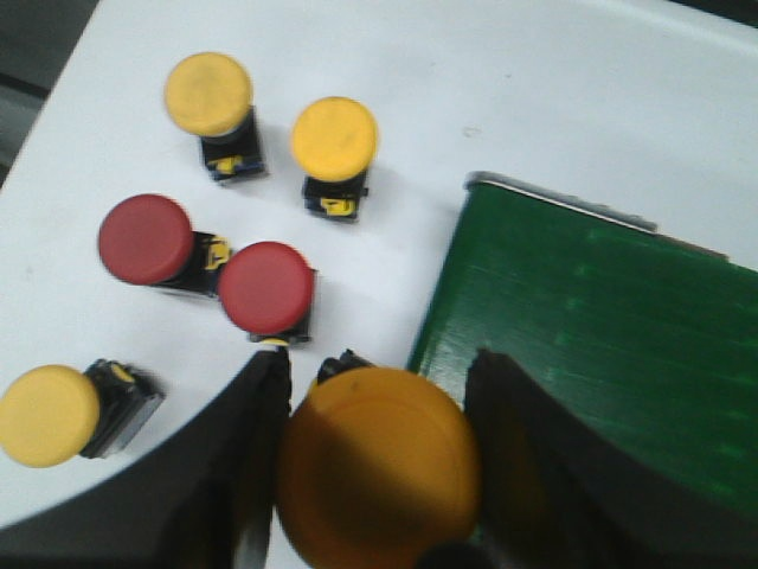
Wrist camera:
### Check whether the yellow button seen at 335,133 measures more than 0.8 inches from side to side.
Yes.

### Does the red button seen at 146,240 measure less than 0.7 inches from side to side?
No.

